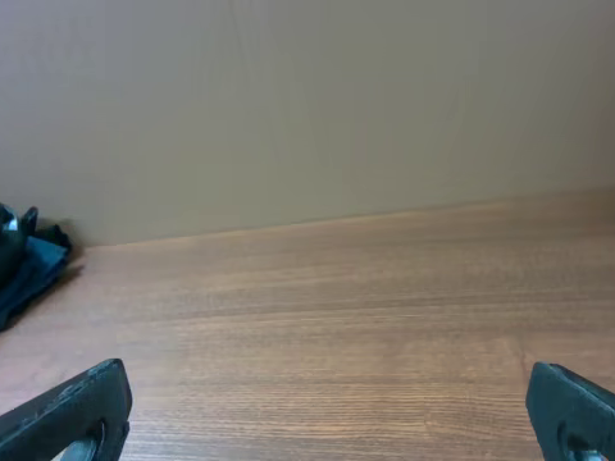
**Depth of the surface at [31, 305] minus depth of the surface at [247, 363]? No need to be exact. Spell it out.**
Nine inches.

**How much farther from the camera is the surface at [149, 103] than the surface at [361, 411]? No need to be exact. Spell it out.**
Twelve inches.

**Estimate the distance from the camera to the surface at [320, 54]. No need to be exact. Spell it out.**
Twenty-one inches.

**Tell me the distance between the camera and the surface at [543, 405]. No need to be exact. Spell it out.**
Three inches.

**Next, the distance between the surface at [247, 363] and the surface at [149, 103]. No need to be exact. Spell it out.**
Sixteen inches.

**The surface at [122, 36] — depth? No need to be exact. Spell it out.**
Twenty-three inches.

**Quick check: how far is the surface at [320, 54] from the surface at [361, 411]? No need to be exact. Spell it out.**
Seventeen inches.

